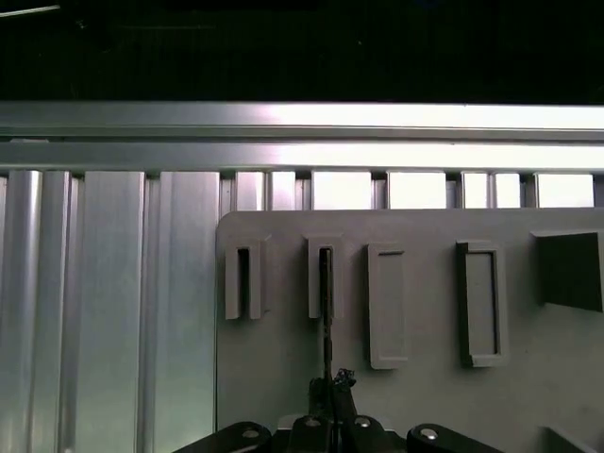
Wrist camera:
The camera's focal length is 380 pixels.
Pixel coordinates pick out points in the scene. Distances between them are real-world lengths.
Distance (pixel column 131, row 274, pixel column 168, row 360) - 4.7 centimeters
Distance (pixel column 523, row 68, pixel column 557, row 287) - 105.6 centimeters
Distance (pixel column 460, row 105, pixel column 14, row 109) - 23.1 centimeters
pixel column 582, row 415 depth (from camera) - 18.4 centimeters
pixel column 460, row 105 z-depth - 19.6 centimeters
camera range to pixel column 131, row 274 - 18.8 centimeters
